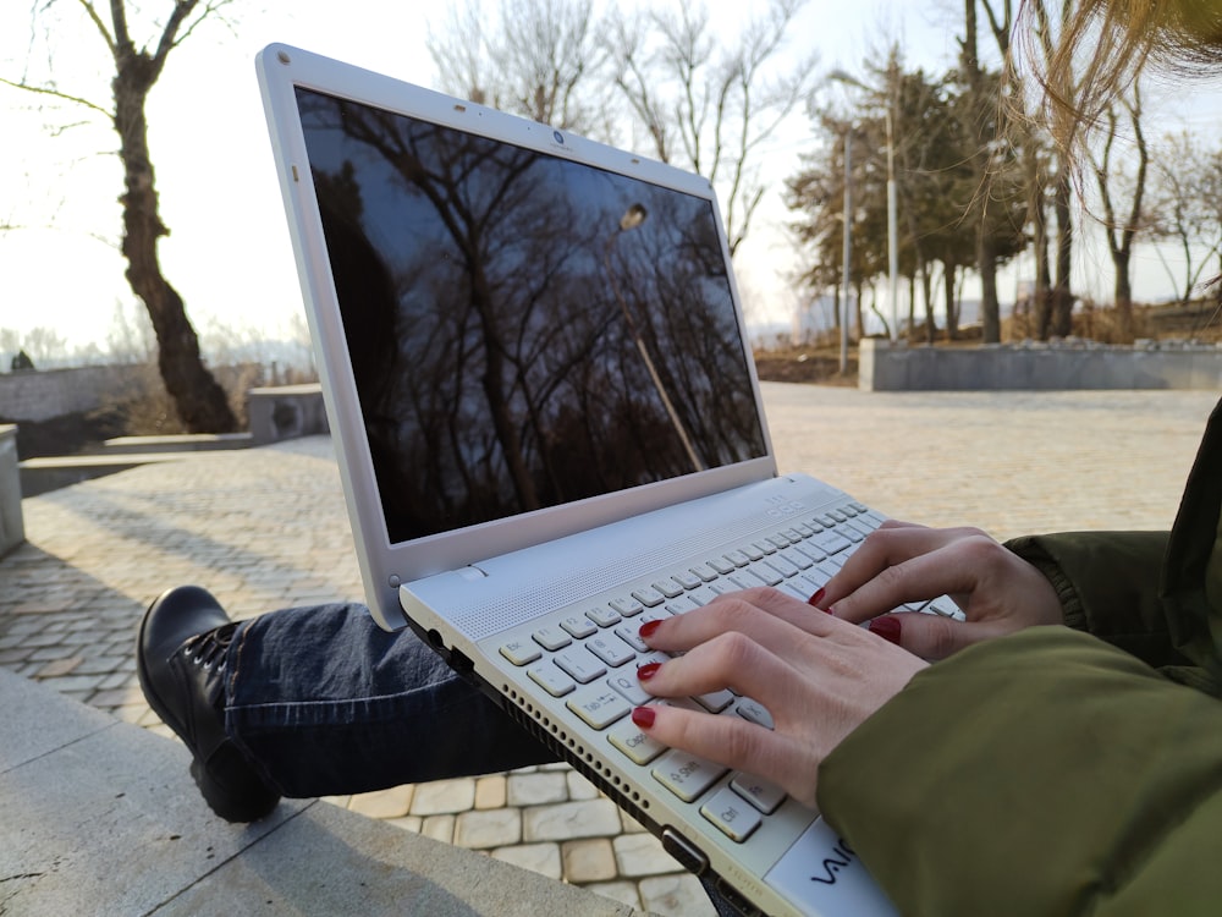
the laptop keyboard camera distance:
493 millimetres
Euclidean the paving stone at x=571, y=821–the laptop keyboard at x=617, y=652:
638 millimetres
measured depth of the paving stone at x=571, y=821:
1047 millimetres
